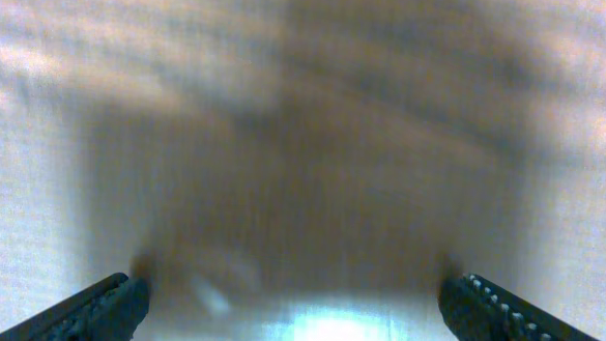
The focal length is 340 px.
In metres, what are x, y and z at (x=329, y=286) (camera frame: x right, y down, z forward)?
(0.008, 0.034, 0.099)

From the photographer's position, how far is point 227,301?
99 millimetres

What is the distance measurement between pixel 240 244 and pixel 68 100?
0.063 metres

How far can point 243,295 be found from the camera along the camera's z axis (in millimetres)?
99

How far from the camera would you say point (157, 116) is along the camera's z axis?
93mm

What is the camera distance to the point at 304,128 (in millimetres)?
94

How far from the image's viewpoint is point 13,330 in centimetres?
6.2

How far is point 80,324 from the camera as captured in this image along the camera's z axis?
7.3 centimetres

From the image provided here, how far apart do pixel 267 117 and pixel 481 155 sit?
0.061 meters

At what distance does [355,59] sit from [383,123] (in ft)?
0.063

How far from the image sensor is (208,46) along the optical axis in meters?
0.091

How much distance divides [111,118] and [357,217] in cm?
7.5

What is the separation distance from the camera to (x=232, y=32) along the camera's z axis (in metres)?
0.091

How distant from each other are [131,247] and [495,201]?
4.20 inches

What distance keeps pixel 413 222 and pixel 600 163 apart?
0.055 m

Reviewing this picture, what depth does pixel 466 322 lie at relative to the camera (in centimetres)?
9.4

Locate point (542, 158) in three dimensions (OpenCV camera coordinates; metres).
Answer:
(0.068, -0.003, 0.096)

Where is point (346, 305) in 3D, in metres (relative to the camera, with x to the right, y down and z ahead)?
(0.013, 0.040, 0.100)
